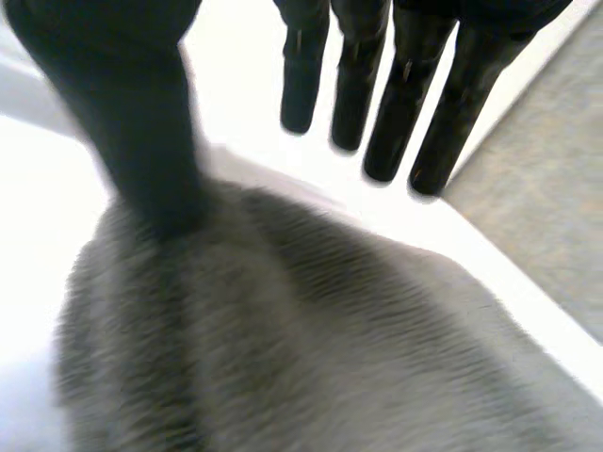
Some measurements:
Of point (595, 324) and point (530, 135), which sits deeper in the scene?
Point (530, 135).
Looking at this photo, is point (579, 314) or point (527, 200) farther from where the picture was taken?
Point (527, 200).
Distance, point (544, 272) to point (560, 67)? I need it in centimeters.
Approx. 39.8cm.
